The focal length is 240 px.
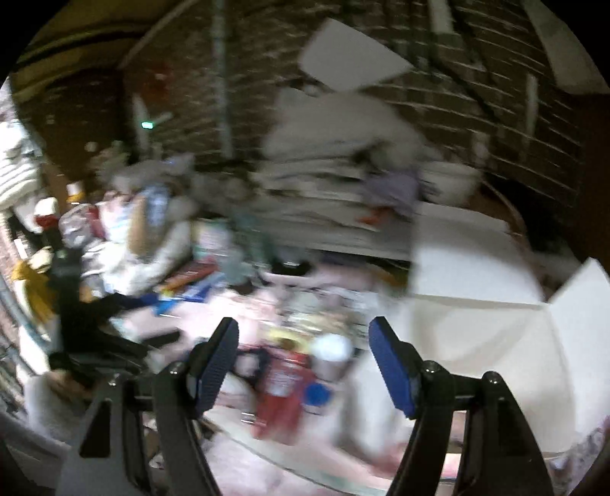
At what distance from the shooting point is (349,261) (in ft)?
1.335

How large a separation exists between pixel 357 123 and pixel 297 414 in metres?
0.518

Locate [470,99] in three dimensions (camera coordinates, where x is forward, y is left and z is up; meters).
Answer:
(0.377, -0.425, 0.406)

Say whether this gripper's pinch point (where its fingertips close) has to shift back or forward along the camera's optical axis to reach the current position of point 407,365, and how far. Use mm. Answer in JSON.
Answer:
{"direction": "back", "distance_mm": 55}

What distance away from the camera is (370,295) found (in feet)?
1.225

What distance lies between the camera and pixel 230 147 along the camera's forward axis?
0.742m

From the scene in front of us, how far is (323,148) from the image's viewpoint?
1.468ft

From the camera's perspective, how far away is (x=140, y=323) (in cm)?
34.8

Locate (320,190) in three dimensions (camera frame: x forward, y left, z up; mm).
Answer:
(426, -29, 128)

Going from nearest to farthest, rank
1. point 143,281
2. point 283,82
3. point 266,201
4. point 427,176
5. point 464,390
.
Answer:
1. point 464,390
2. point 427,176
3. point 143,281
4. point 266,201
5. point 283,82

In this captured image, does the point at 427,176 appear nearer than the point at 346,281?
Yes

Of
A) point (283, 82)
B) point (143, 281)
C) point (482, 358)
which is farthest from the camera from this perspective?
point (283, 82)

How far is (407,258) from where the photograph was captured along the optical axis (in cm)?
33.1

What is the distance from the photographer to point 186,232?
45.4 cm

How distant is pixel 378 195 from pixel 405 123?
208 mm

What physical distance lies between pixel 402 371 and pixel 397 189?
1.164 ft

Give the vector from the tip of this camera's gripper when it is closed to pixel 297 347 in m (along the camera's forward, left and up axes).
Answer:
(0.158, 0.010, -0.079)

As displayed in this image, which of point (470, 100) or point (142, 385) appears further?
point (470, 100)

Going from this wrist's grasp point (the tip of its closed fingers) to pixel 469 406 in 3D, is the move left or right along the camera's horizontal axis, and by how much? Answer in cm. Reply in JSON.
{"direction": "right", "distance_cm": 6.0}

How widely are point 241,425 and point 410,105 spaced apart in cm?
74.6

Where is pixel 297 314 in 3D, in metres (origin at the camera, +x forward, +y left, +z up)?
(0.363, 0.011, -0.090)

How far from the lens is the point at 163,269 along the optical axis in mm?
403

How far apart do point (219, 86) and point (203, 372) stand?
0.877 meters

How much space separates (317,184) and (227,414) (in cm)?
40.0

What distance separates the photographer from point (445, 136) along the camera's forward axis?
0.472 m

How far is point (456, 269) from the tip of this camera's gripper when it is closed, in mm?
158

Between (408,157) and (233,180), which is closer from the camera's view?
(408,157)
